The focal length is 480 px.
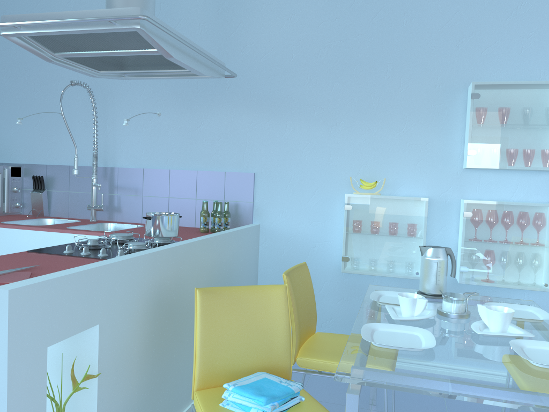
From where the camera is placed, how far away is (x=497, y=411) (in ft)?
7.65

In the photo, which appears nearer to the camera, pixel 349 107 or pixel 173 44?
pixel 173 44

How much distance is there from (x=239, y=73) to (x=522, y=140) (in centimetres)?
167

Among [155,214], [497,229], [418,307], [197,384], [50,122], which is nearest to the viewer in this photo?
[197,384]

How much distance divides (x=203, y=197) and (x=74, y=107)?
1.17 meters

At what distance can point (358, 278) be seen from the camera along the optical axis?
285 centimetres

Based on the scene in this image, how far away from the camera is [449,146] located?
268 centimetres

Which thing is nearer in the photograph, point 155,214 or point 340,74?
point 155,214

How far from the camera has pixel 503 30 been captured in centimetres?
259

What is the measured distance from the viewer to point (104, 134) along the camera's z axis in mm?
3281

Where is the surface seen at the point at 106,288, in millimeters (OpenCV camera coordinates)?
(-520, 257, 1477)

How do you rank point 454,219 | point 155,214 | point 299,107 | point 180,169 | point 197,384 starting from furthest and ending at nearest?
point 180,169 > point 299,107 > point 454,219 > point 155,214 > point 197,384

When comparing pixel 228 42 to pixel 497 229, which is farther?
pixel 228 42

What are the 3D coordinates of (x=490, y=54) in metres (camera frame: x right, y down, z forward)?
(1.19, -0.83, 2.61)

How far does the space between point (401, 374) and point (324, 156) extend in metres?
1.79

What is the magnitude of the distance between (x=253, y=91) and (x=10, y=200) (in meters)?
1.89

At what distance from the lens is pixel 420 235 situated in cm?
259

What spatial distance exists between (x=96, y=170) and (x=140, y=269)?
1717 mm

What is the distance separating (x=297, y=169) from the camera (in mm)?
2924

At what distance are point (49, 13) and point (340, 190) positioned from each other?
1.77 m

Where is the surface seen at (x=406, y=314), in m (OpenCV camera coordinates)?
(0.49, 0.40, 1.76)

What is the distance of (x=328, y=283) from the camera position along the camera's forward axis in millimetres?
2902

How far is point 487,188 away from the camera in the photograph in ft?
8.66
